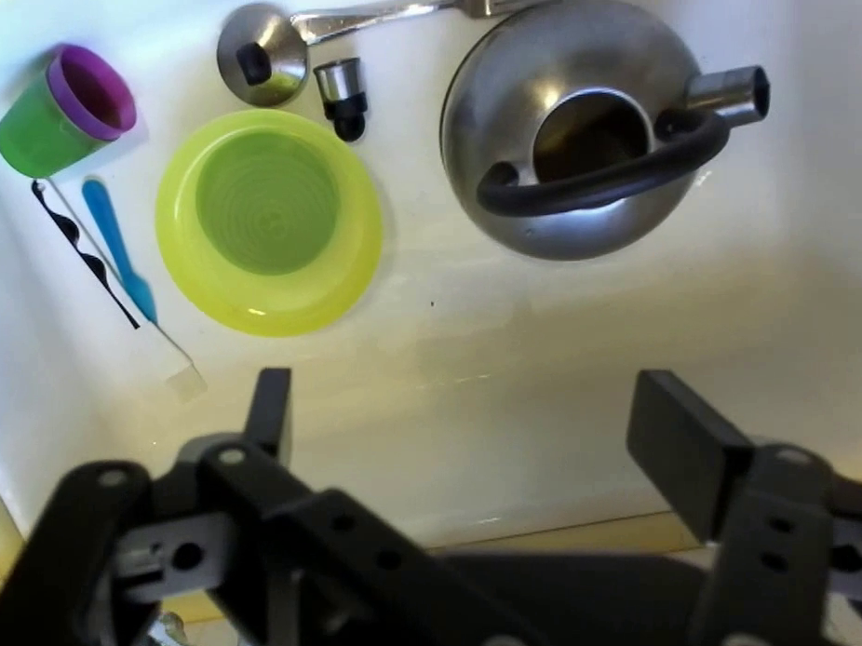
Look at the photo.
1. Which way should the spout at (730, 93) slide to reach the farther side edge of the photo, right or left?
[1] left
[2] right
1
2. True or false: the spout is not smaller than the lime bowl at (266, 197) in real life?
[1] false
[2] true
1
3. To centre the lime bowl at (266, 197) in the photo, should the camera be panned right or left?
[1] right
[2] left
2
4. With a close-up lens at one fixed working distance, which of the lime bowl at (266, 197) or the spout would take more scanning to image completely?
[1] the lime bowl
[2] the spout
1
